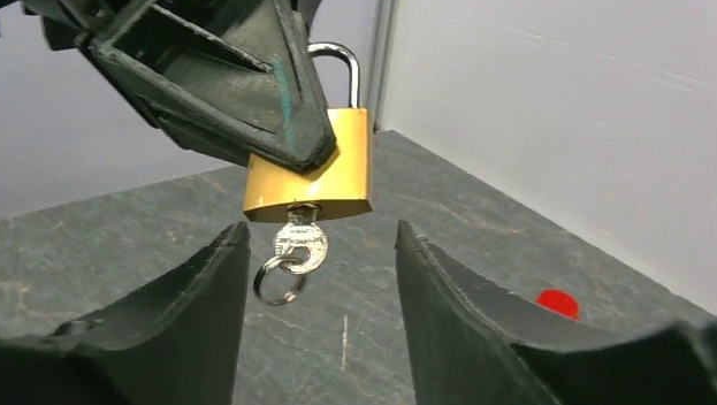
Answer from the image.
From the lens, the key located at (302, 241) is about 0.132 m away.
From the look of it, the brass padlock located at (330, 174) is 0.135 m from the camera.
Of the spot at (383, 387) and the spot at (13, 231), the shallower in depth is the spot at (383, 387).
Measured in 3D, the distance from the key located at (302, 241) to the spot at (498, 299) is 0.058 m.
Taking depth into account, the spot at (137, 130) and the brass padlock located at (330, 174) are 0.662 m apart.
